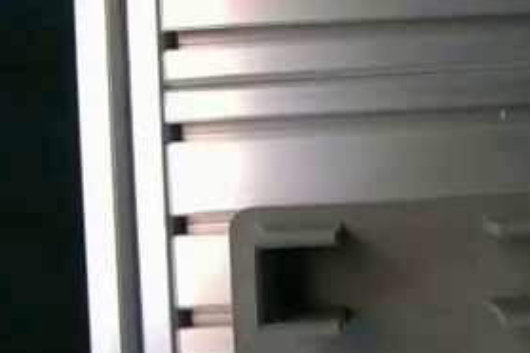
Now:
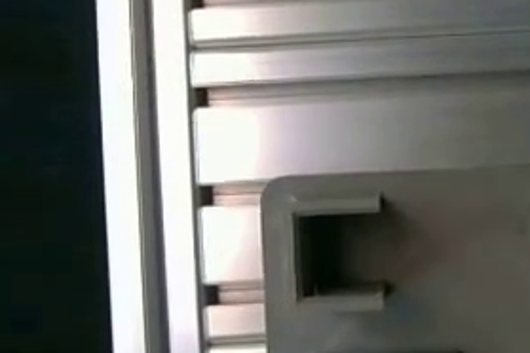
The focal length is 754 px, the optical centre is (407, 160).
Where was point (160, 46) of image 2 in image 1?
[135, 84]
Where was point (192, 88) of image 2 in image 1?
[166, 124]
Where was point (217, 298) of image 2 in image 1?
[190, 321]
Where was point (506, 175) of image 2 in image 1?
[460, 206]
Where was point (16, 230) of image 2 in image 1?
[12, 238]
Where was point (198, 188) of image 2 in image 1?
[171, 218]
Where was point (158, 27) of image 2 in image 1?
[134, 67]
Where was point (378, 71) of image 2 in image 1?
[341, 108]
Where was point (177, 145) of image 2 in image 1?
[151, 177]
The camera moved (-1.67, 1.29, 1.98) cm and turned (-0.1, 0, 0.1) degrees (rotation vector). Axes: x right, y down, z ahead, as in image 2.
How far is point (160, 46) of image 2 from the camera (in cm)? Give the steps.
Same point in image 1: (135, 84)
Lens distortion: small
Corrected for the turn = (135, 84) rotated by (0.1, 0, -0.1) degrees = (135, 83)
Disparity in y = 83 − 46 = 37 px
Pixels from centre = 83 − 160 = -77 px
Depth = (focal length × move down − pixels from centre × move ahead) ÷ disparity = (754 × 1.29 − (-77) × 1.98) ÷ 37 = (972.66 − (-152.46)) ÷ 37 = 1125.12 ÷ 37 = 30.4 cm
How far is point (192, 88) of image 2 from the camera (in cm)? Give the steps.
Same point in image 1: (166, 124)
Lens distortion: small
Corrected for the turn = (166, 124) rotated by (0.1, 0, -0.1) degrees = (166, 123)
Disparity in y = 123 − 88 = 35 px
Pixels from centre = 123 − 160 = -37 px
Depth = (focal length × move down − pixels from centre × move ahead) ÷ disparity = (754 × 1.29 − (-37) × 1.98) ÷ 35 = (972.66 − (-73.26)) ÷ 35 = 1045.92 ÷ 35 = 29.9 cm
